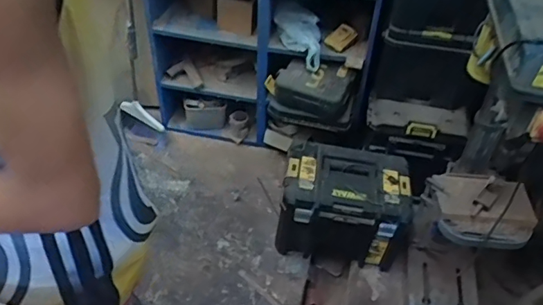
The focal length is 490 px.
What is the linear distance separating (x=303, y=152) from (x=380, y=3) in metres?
0.553

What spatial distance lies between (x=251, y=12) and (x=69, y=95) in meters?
1.377

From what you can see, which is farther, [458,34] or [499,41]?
[458,34]

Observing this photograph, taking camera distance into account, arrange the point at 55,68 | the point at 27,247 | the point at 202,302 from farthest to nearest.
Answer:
the point at 202,302 > the point at 27,247 > the point at 55,68

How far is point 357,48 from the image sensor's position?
178.5 centimetres

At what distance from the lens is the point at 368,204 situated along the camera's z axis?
1.586 meters

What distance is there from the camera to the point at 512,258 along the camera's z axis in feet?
5.318

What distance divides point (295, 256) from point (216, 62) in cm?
82.5

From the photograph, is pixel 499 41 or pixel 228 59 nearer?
pixel 499 41

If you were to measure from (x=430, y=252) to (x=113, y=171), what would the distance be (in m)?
1.375

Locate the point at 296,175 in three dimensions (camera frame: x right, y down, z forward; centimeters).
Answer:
(8.5, 7.8, 165.4)

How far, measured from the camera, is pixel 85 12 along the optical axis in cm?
49.4

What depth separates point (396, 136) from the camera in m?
1.797

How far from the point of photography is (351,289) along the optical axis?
68.57 inches

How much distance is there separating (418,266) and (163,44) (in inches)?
49.59

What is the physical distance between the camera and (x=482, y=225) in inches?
52.79

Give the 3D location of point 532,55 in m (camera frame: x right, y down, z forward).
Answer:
(0.582, -0.216, 1.095)

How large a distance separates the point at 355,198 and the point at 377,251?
0.768 ft

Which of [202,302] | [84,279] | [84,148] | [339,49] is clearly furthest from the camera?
[339,49]

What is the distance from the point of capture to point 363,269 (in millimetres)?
1748

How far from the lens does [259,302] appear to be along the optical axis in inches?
62.89

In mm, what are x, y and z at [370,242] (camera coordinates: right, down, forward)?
(336, 303, 1658)

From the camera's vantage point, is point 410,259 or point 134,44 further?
point 134,44
